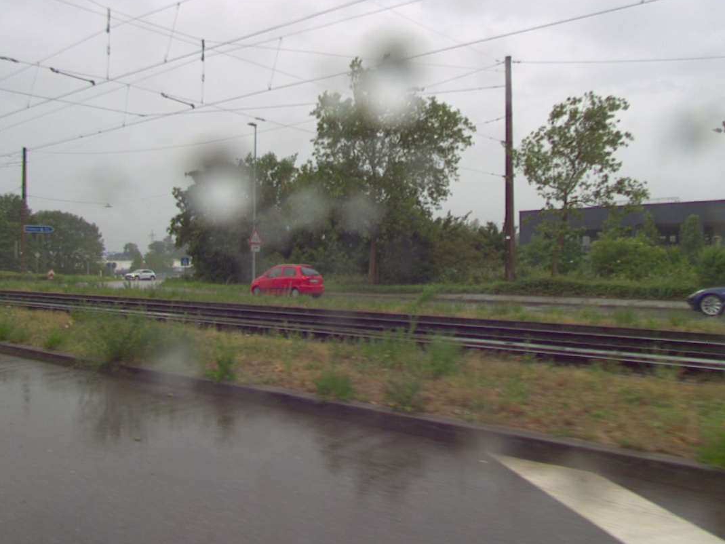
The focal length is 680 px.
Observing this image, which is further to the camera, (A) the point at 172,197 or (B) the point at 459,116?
(A) the point at 172,197

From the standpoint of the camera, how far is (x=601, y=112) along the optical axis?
95.6 ft

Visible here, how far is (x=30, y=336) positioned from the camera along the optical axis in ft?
35.7

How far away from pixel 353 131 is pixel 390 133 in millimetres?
7058

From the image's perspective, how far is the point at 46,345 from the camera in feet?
33.6

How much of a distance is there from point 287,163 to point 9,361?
180 ft

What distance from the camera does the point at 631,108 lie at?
94.8 feet

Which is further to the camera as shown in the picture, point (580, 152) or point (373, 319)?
point (580, 152)

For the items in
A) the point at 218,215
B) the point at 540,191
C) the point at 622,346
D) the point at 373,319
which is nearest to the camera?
the point at 622,346

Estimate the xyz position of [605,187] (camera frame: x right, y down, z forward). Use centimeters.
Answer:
(1106, -375, 3118)

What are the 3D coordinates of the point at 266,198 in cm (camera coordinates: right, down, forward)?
(-810, -600, 5619)

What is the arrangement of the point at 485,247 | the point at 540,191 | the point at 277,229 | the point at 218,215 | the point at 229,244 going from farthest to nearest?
1. the point at 218,215
2. the point at 229,244
3. the point at 277,229
4. the point at 485,247
5. the point at 540,191

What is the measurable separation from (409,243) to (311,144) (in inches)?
319

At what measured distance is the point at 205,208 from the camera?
59349mm

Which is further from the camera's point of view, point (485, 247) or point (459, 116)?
point (485, 247)

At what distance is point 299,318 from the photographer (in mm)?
18013

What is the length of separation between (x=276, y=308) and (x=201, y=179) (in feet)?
166

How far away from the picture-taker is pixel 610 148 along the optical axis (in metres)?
31.3

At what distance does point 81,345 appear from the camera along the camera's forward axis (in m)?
10.1

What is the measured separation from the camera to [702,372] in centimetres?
871

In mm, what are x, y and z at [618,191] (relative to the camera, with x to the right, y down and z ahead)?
(11489, -3531, 30720)

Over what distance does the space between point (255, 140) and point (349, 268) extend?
13.2m

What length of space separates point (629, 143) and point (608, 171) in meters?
1.88
